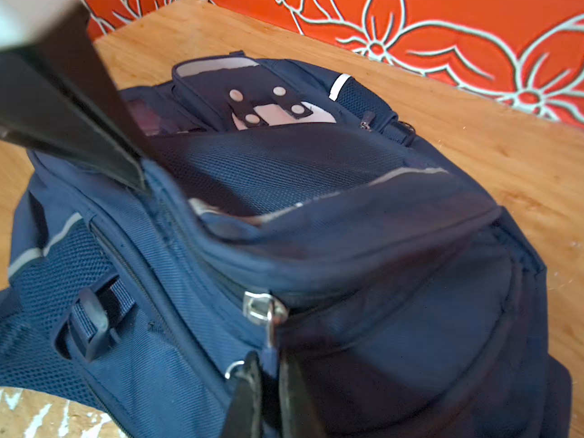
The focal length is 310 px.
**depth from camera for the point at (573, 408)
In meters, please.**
Roughly 0.245 meters

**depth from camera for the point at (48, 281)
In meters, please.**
Roughly 0.192 meters

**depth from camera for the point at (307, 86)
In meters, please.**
Roughly 0.356 meters

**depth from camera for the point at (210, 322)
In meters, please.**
Roughly 0.121 meters

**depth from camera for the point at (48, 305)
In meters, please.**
Roughly 0.189 meters

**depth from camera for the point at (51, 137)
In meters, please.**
Roughly 0.102 meters

